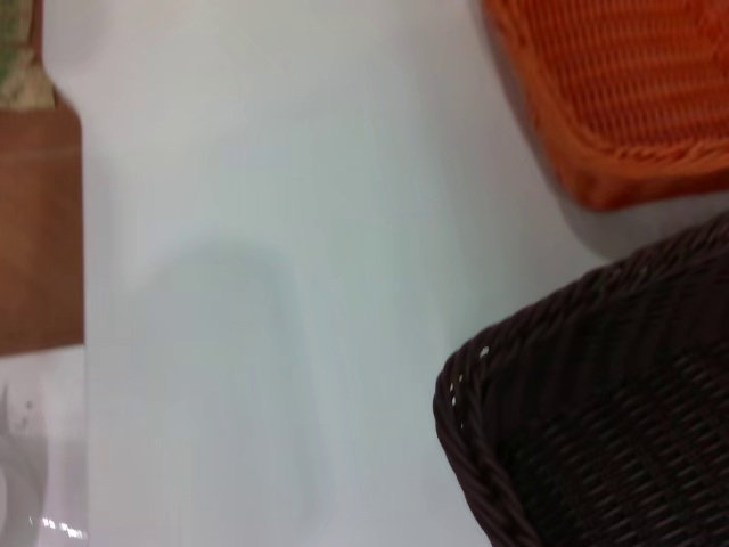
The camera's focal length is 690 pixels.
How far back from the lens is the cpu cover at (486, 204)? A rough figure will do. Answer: I don't see any cpu cover in this image.
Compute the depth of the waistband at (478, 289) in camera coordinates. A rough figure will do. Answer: No waistband in view, so I can't say.
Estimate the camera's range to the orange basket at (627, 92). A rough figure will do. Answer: Its depth is about 43cm.
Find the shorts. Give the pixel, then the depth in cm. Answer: This photo doesn't show any shorts.
